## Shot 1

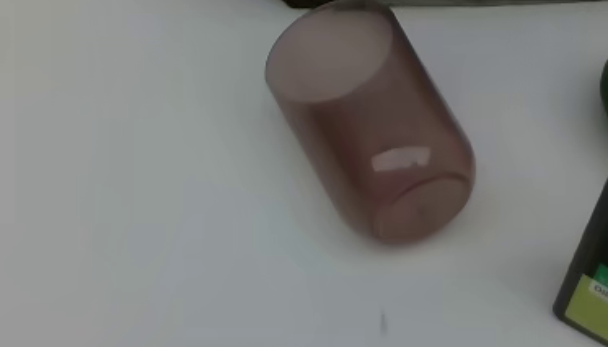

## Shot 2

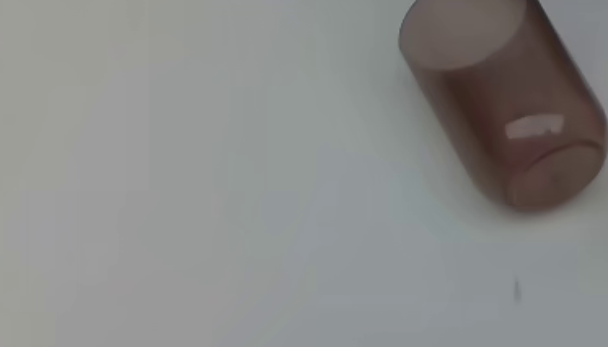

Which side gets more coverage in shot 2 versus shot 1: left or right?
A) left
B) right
A
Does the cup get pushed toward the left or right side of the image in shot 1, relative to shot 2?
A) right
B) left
B
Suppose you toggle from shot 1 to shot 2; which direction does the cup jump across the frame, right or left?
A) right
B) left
A
